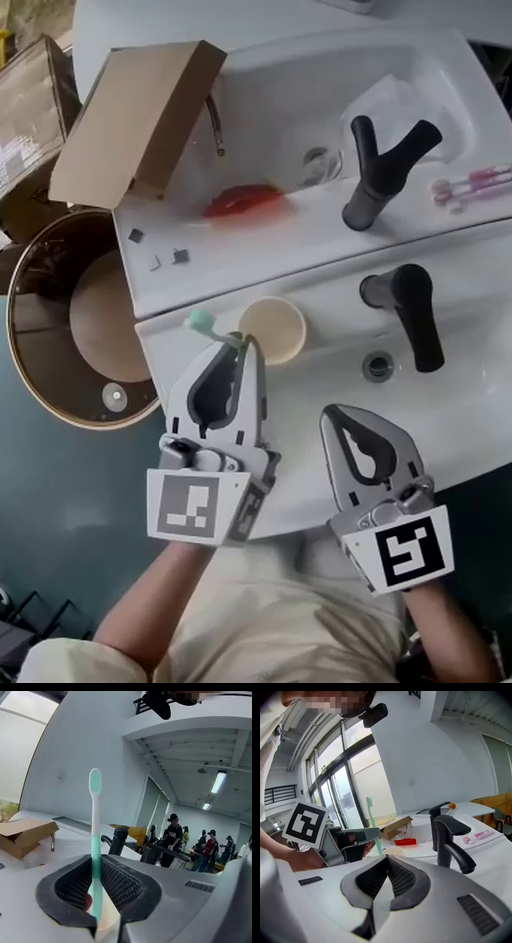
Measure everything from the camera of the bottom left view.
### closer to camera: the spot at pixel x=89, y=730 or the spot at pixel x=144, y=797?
The spot at pixel x=89, y=730

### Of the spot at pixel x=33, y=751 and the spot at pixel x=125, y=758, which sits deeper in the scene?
The spot at pixel x=125, y=758

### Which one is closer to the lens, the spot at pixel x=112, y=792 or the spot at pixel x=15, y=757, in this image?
The spot at pixel x=15, y=757

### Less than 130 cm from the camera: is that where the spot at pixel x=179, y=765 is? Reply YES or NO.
NO

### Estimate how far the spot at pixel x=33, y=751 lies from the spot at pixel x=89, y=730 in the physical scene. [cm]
~85 cm

